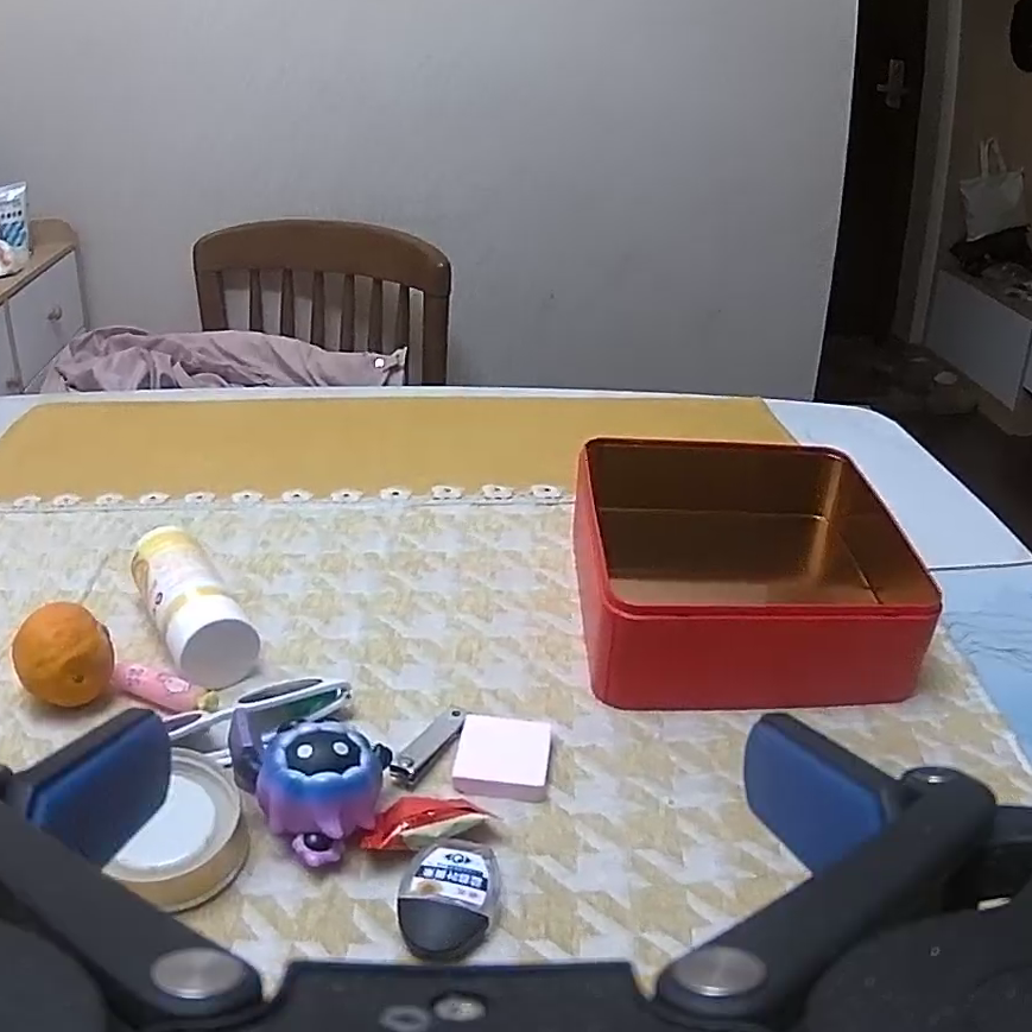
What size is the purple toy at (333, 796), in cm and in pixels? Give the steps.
True size: about 5.0 cm
Endpoints: (258, 775), (376, 809)
Size in pixels = sqrt((376 - 258)^2 + (809 - 775)^2) = 123 px
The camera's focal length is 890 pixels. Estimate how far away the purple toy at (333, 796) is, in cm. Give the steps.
Distance from the camera = focal length * true size / size in pixels = 890 * 5.0 / 123 = 36.2 cm
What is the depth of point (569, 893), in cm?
34.0
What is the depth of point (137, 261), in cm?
135.9
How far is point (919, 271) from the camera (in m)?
2.919
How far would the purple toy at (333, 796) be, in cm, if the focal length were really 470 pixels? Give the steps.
Distance from the camera = focal length * true size / size in pixels = 470 * 5.0 / 123 = 19.1 cm
